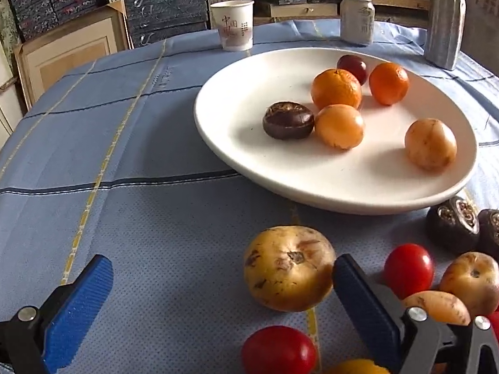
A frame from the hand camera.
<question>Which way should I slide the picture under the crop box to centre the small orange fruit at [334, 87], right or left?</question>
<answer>left</answer>
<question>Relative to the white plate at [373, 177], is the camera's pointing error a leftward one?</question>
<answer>yes</answer>
